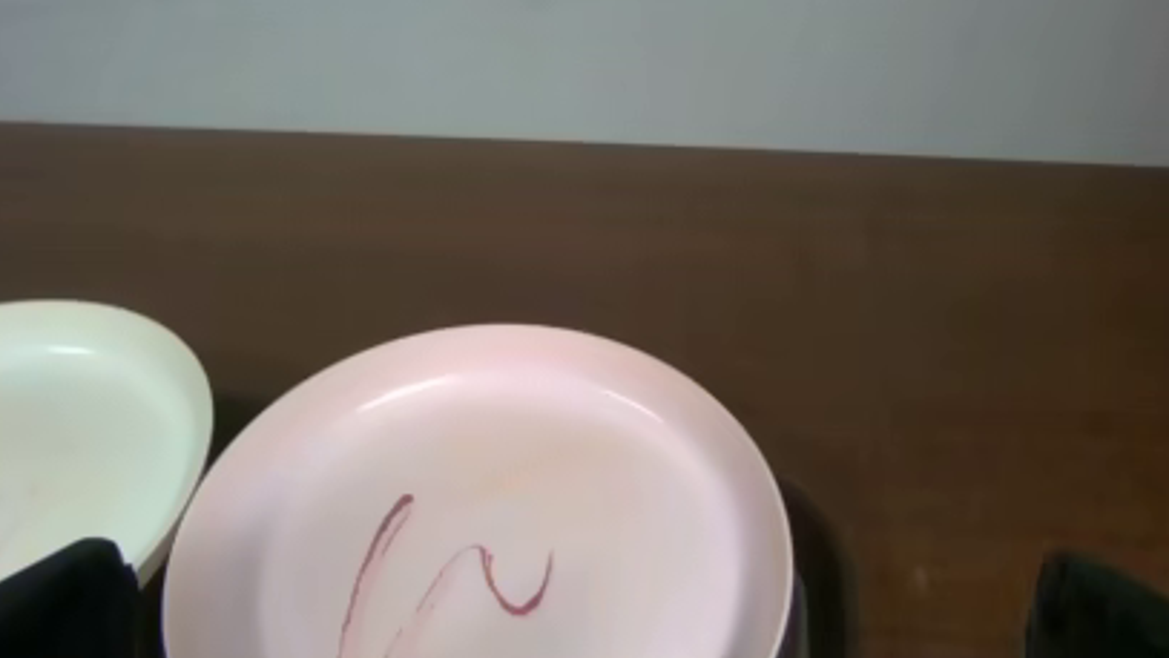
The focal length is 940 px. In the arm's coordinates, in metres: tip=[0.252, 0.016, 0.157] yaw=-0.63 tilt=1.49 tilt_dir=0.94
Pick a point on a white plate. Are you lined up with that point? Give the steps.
White plate: at (483, 558)
Where the gripper would land if lowered straight down: below the image
Gap right in the image ≈ -0.030 m
Gap up in the image ≈ 0.143 m
Image right, in the arm's axes = (cos(yaw), sin(yaw)) = (cos(-0.63), sin(-0.63)) = (0.808, -0.589)
Image up, in the arm's axes = (-sin(yaw), cos(yaw)) = (0.589, 0.808)
Move = gap right · image right + gap up · image up = -0.030 · (0.808, -0.589) + 0.143 · (0.589, 0.808) = (0.060, 0.133) m
Target = tip + move = (0.252, 0.016) + (0.060, 0.133) = (0.312, 0.149) m
Distance to move = √(0.060² + 0.133²) = 0.146 m
Lined up (within 0.02 m)? 0.146 ≥ 0.02, so no
